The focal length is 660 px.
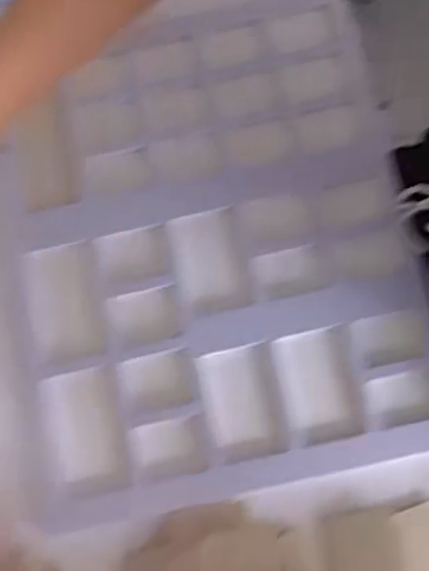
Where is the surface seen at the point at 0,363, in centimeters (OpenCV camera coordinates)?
(-17.6, 6.4, 55.2)

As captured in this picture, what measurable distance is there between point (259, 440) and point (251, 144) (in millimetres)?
260

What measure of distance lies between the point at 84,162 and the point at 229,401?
0.24m

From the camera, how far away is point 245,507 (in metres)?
0.53

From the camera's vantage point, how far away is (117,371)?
558mm

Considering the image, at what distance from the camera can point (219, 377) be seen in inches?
21.83

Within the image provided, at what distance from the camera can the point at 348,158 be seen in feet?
1.90

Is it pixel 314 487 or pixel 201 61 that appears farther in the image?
pixel 201 61

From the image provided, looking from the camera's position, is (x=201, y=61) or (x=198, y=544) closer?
(x=198, y=544)

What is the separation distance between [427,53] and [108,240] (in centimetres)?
31.3

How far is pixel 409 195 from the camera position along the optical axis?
54.0cm

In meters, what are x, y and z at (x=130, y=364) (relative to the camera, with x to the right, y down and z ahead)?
(-0.070, 0.065, 0.559)

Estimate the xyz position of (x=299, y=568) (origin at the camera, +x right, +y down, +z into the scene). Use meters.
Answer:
(0.066, 0.217, 0.515)

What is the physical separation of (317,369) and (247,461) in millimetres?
94

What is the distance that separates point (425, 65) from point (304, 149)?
4.85 inches

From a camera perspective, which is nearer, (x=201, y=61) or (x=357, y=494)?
(x=357, y=494)

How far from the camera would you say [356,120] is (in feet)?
1.92

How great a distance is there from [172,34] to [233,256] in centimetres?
22.2

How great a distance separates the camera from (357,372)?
55.1 centimetres

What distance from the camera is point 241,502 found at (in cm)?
53.1

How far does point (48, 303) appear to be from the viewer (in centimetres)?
56.1
